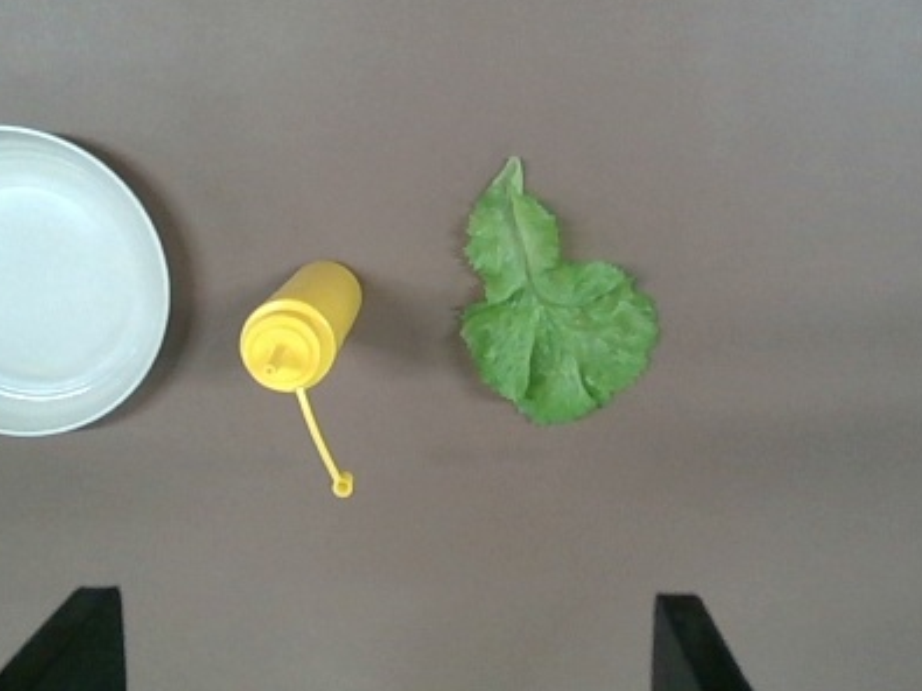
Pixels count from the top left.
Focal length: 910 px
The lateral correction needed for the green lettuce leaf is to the right.
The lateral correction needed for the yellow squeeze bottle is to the left.
